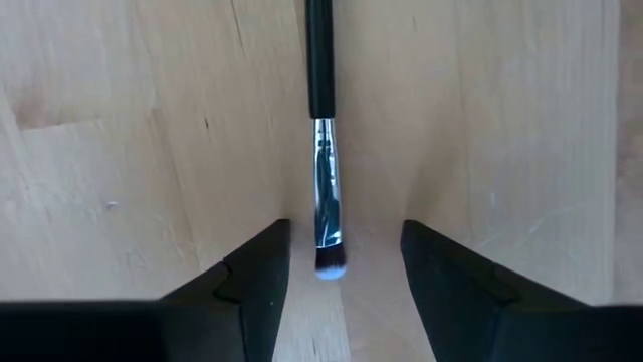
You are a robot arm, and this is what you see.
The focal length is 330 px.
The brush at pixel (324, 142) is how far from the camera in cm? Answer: 9.1 centimetres
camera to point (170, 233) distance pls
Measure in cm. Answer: 10.0 centimetres
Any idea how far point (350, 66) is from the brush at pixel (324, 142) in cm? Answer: 2.1 centimetres
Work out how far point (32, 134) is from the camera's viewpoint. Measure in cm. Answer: 9.3 centimetres
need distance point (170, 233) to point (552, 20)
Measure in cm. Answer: 12.2 centimetres
